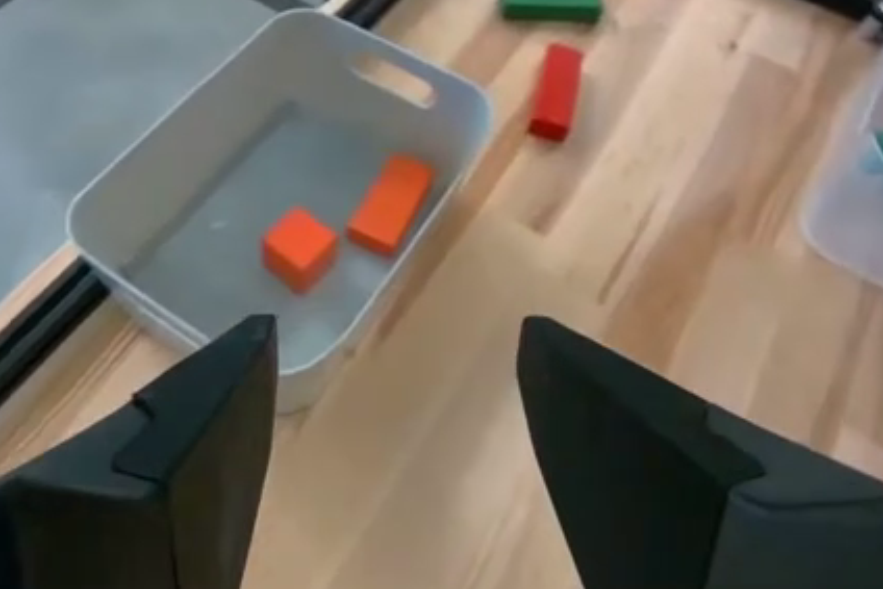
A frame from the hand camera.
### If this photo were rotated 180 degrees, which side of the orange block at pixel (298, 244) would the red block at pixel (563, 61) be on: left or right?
left

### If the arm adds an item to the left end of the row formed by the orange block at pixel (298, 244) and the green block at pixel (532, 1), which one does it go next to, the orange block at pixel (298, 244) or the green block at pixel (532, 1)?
the orange block

